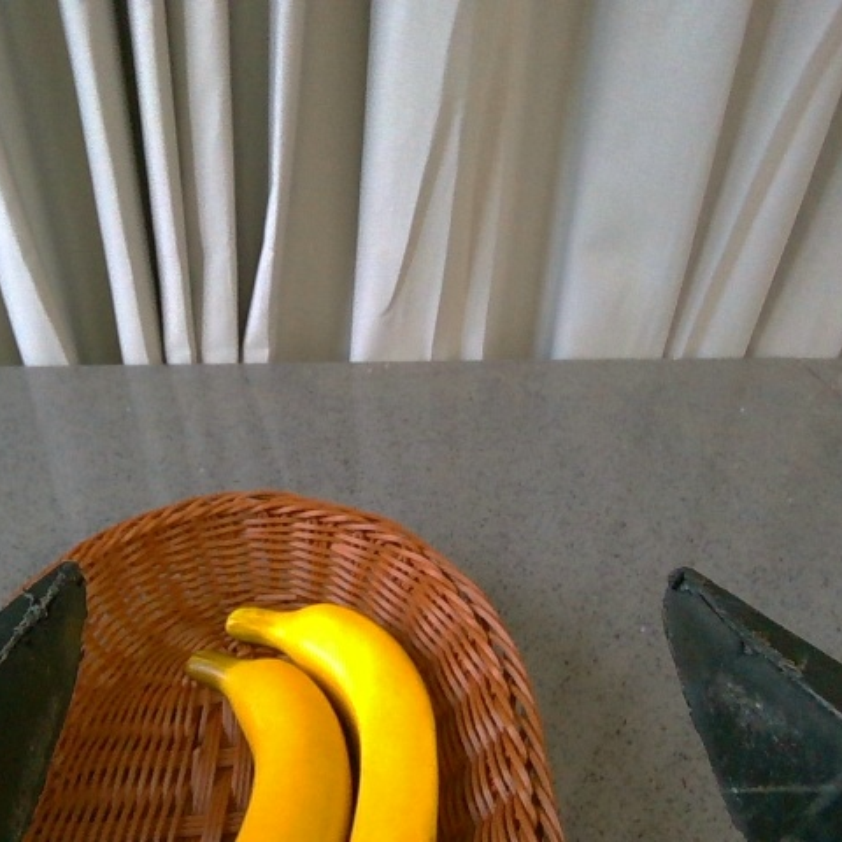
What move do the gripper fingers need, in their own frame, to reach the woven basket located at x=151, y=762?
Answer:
Left 82mm, down 214mm and forward 118mm
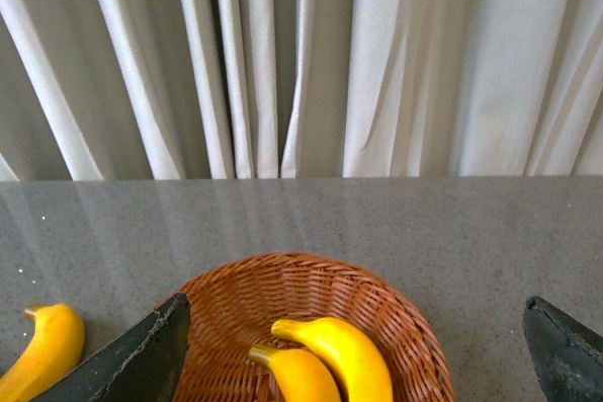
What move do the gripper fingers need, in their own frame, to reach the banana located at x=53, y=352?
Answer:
Left 235mm, down 196mm and forward 155mm
